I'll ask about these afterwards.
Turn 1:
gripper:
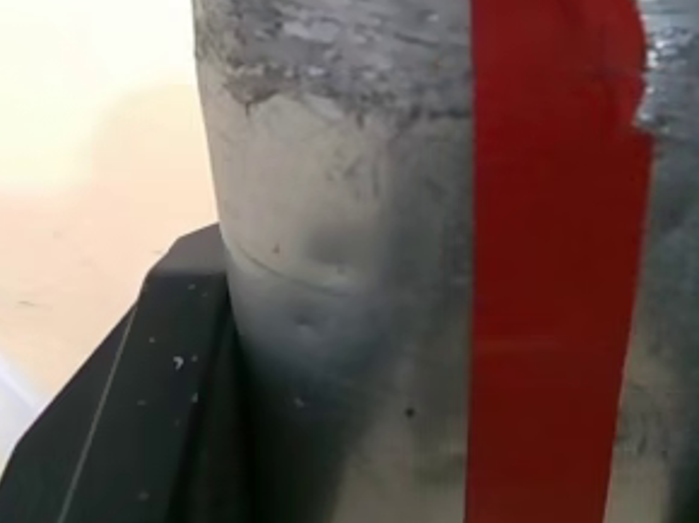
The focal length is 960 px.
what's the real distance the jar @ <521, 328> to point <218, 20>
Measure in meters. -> 0.03 m
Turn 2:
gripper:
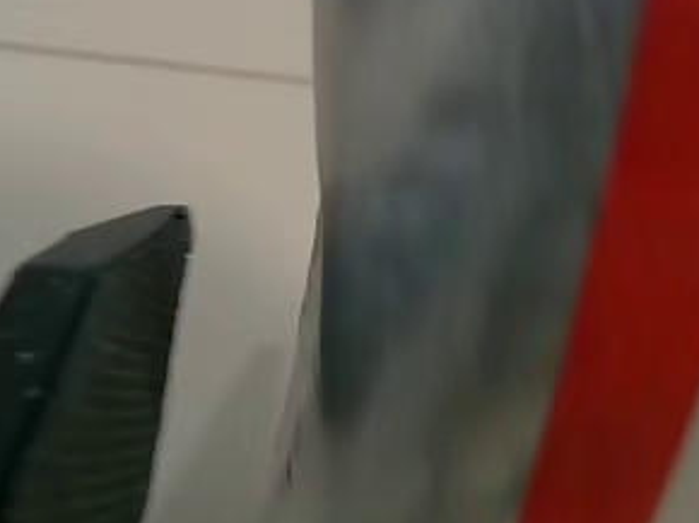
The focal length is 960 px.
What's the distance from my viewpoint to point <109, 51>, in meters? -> 0.20 m
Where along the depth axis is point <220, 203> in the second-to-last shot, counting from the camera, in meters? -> 0.07 m
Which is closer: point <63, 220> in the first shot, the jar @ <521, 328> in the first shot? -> the jar @ <521, 328> in the first shot
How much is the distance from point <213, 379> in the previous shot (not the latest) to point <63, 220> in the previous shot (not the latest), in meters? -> 0.21 m
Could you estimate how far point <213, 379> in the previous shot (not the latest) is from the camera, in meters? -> 0.07 m
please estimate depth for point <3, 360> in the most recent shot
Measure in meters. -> 0.07 m
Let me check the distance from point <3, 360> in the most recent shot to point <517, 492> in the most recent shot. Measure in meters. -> 0.04 m
